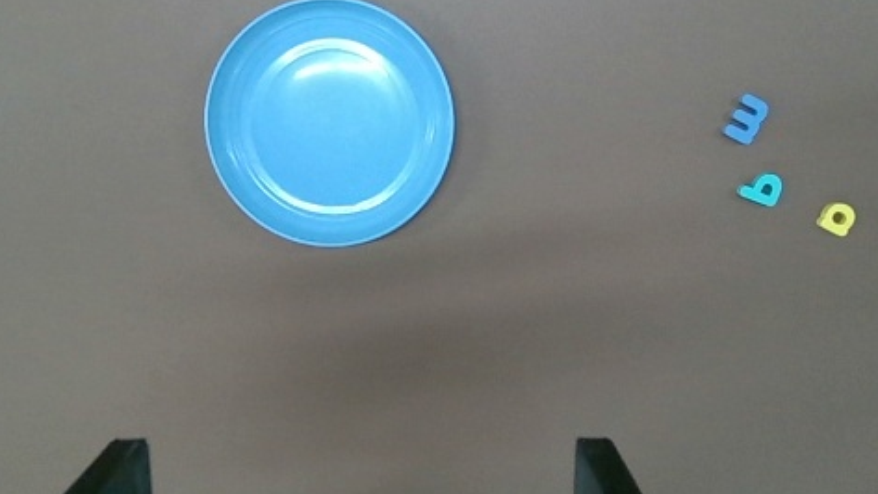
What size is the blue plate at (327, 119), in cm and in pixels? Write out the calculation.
True size ≈ 19.7 cm
Edge pixels: (274, 10), (385, 233)
Size in the image = sqrt((385 - 274)^2 + (233 - 10)^2) = 249 px
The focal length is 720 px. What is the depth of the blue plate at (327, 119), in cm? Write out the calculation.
Depth = focal length * true size / size in the image = 720 * 19.7 / 249 = 57.0 cm
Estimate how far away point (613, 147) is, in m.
0.59
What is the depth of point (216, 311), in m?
0.61
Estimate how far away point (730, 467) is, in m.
0.62
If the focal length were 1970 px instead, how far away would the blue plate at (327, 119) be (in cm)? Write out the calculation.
Depth = focal length * true size / size in the image = 1970 * 19.7 / 249 = 155.9 cm
